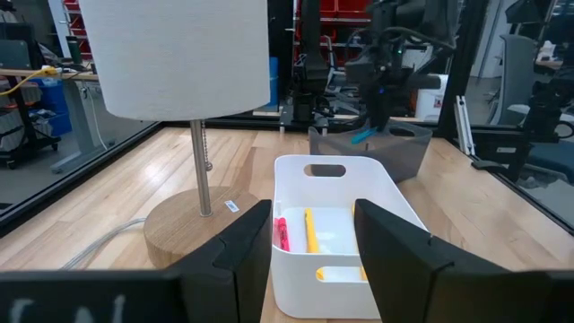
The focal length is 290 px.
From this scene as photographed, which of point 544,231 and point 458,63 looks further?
point 458,63

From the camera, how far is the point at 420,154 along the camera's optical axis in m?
0.504

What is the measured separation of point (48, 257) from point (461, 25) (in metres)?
0.860

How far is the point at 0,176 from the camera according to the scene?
2.242 metres

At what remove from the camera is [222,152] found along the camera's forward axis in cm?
61.0

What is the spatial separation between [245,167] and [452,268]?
0.505m

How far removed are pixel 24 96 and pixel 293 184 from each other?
10.449 ft

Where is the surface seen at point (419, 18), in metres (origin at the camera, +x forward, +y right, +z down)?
(0.416, 0.188, -0.211)

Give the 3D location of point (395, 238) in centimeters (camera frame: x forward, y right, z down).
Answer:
(7.5, 2.7, 1.9)

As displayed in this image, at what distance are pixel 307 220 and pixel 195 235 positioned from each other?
5.61 inches

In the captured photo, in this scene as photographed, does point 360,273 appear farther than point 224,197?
No

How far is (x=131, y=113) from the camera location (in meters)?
0.227

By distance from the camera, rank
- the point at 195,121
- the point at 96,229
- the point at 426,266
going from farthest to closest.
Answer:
the point at 96,229
the point at 195,121
the point at 426,266

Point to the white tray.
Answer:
[395, 192]

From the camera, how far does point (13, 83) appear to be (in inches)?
88.51

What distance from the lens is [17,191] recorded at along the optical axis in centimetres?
204.6

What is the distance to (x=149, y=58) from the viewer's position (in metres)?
0.208

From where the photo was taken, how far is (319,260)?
223mm
